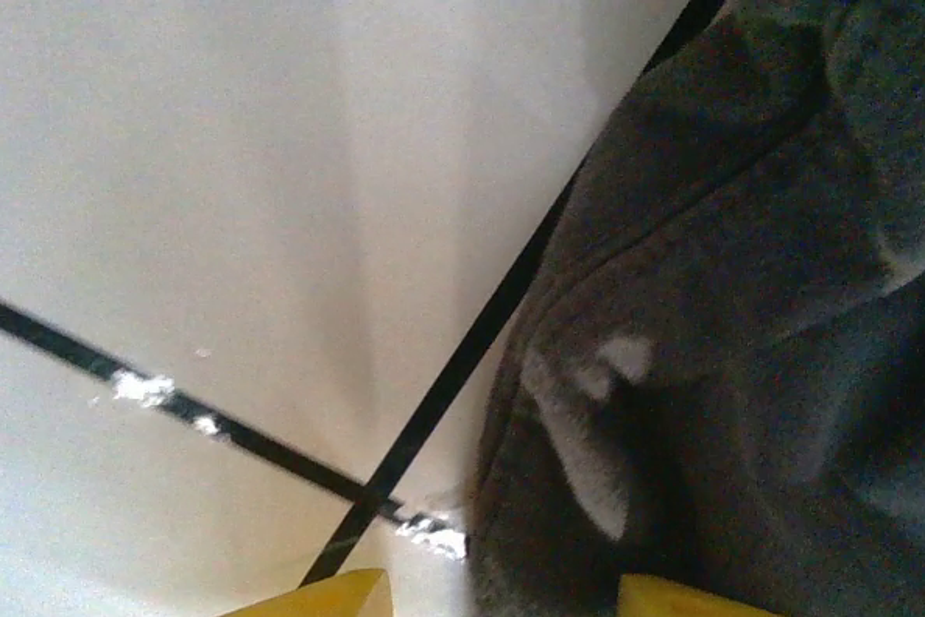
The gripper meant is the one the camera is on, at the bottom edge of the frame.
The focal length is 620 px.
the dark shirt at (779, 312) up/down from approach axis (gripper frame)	4.7 cm up
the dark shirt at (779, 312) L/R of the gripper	right
